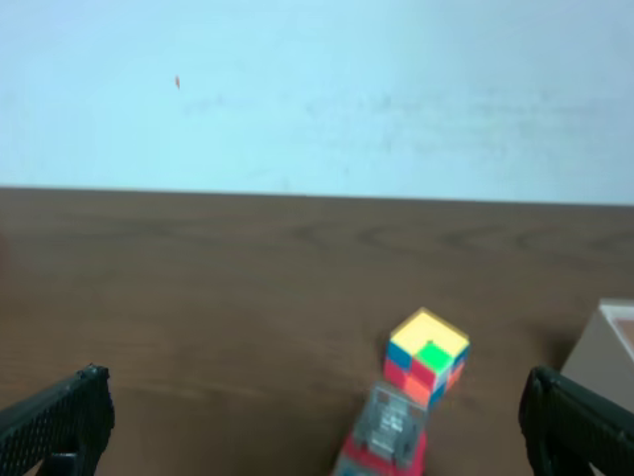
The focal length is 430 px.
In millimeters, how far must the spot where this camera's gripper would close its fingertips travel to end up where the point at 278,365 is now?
322

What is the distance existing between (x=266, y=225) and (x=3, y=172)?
0.431 m

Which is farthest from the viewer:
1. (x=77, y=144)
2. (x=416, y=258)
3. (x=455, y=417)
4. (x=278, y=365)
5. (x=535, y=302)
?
(x=77, y=144)

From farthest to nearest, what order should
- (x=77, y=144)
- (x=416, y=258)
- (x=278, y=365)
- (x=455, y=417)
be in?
(x=77, y=144)
(x=416, y=258)
(x=278, y=365)
(x=455, y=417)

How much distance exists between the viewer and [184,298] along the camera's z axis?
47.4 centimetres

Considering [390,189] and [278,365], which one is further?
[390,189]

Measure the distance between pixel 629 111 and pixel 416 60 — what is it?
0.298 metres

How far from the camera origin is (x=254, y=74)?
0.559 m

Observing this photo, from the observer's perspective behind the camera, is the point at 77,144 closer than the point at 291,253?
No

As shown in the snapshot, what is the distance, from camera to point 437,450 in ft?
1.120

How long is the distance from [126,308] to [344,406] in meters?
0.256

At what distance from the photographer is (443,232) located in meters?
0.584

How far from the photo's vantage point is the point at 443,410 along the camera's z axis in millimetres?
369

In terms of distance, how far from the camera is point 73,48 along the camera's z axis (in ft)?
1.790

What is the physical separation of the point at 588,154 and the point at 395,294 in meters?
0.369

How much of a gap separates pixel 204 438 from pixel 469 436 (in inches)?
8.52

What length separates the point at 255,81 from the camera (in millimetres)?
563

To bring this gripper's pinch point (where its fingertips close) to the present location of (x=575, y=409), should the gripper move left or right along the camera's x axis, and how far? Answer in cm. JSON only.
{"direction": "right", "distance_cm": 5.0}

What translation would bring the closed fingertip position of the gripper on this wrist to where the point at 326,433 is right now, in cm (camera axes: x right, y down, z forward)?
(1.1, 12.6, 25.6)

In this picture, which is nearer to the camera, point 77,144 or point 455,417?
point 455,417

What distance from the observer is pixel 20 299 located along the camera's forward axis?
467 mm

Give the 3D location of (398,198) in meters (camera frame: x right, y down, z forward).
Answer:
(0.123, -0.059, 0.656)

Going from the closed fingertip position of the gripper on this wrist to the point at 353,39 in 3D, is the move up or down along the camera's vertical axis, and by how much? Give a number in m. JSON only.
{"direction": "up", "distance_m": 0.280}

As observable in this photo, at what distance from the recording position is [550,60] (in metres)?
0.540

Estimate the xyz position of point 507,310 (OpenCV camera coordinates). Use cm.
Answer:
(20.7, 7.8, 46.8)

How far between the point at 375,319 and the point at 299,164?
27.7 cm

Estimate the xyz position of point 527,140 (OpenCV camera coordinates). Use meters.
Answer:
(0.294, -0.136, 0.601)
